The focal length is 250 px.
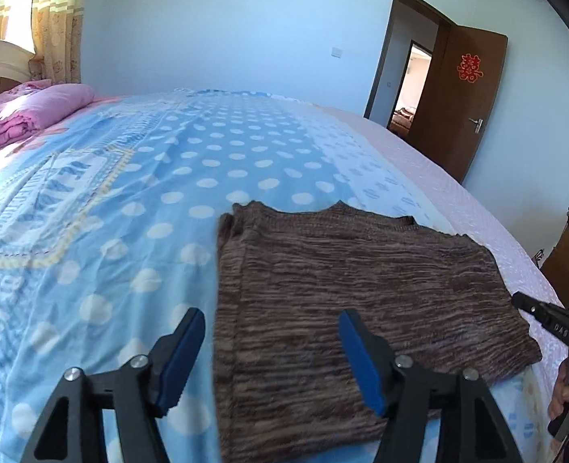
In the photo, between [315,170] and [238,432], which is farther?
[315,170]

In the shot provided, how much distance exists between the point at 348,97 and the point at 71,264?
2.333 m

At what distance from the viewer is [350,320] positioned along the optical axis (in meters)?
0.100

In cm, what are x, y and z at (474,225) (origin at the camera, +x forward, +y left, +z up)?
(43.4, -42.7, 2.2)

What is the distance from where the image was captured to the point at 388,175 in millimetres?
493

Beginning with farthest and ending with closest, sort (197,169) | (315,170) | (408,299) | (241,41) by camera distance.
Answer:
(241,41) → (315,170) → (197,169) → (408,299)

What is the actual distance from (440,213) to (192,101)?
33.08 inches

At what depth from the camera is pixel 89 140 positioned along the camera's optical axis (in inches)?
15.20

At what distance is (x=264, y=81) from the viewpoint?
1.767 metres

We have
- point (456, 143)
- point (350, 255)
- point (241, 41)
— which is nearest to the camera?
point (350, 255)

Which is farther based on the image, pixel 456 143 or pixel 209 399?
pixel 456 143

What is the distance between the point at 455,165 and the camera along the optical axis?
6.265 ft

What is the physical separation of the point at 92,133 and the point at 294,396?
63.6 cm

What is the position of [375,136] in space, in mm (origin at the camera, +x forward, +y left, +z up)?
(815, -332, 347)

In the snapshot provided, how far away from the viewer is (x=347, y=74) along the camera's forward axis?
1831 mm

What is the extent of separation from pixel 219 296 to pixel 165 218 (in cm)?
12.7

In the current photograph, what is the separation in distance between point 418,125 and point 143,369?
119.43 inches

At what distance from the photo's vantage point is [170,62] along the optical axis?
58.17 inches

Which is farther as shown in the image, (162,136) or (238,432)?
(162,136)

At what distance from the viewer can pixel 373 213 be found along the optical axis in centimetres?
34.3

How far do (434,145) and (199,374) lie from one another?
2.775 meters

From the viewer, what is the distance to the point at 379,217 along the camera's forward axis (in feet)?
1.104

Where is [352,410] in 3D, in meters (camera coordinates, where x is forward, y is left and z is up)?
(0.127, -0.047, -0.116)
